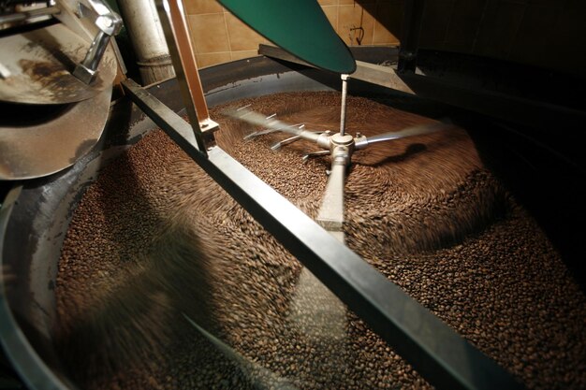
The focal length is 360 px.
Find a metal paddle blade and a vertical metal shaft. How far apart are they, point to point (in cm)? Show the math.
Metal paddle blade: at (271, 123), depth ≈ 186.9 cm
Vertical metal shaft: at (344, 104), depth ≈ 143.8 cm
Difference across the image ≈ 31.8 cm
Depth difference = 186.9 - 143.8 = 43.1 cm
Distance = √(difference across the image² + depth difference²) = √(31.8² + 43.1²) = 53.6 cm
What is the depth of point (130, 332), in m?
1.186
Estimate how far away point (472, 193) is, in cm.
141.6
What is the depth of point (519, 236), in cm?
130.3
